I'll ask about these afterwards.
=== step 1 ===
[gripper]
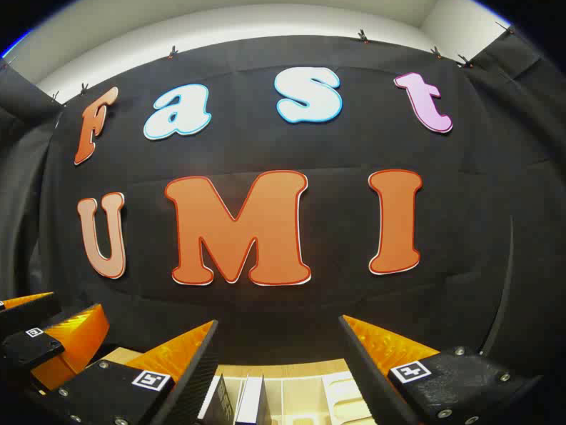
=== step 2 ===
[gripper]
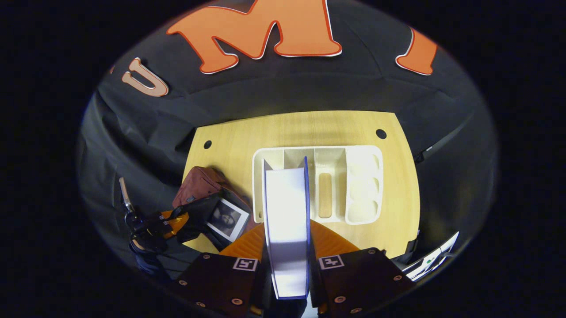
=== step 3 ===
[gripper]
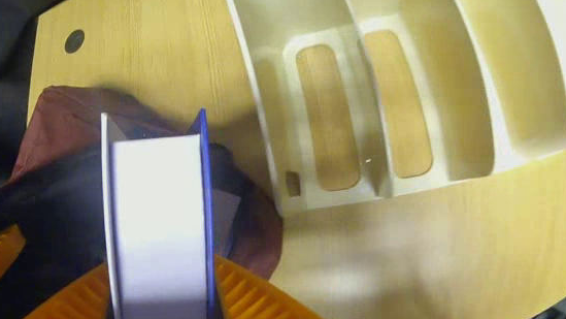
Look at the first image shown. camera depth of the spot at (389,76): 575 millimeters.
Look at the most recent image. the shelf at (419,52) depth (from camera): 349 millimeters.
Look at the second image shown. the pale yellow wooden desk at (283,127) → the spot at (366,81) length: 396 millimeters.
